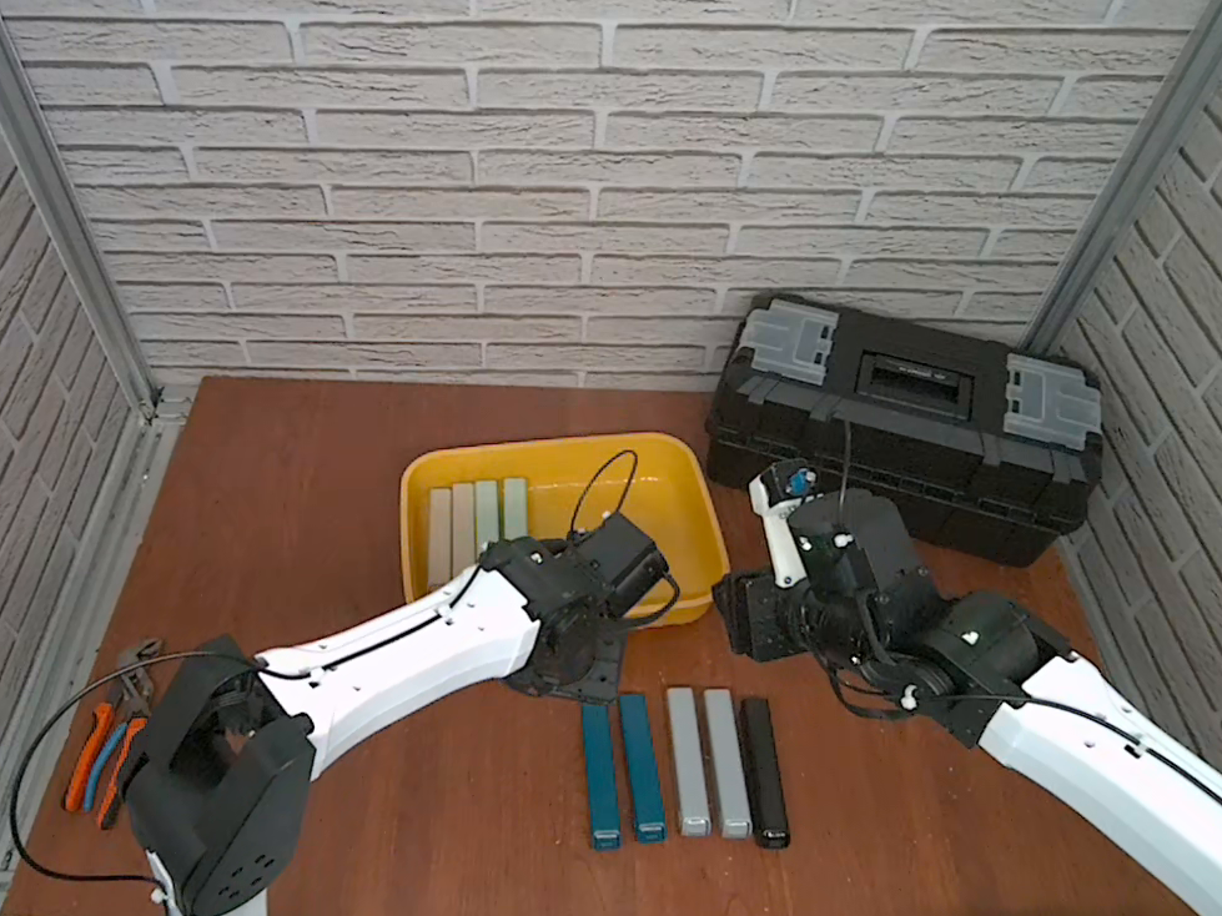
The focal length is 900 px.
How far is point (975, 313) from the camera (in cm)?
116.3
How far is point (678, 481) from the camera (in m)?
1.09
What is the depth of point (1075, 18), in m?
0.88
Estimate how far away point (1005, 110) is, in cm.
95.5
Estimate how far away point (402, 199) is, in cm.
104.6
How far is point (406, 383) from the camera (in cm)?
124.5
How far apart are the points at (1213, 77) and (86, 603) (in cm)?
132.2
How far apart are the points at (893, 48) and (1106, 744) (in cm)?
72.2
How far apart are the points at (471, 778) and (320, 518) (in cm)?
38.3
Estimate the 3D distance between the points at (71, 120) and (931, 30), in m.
0.90
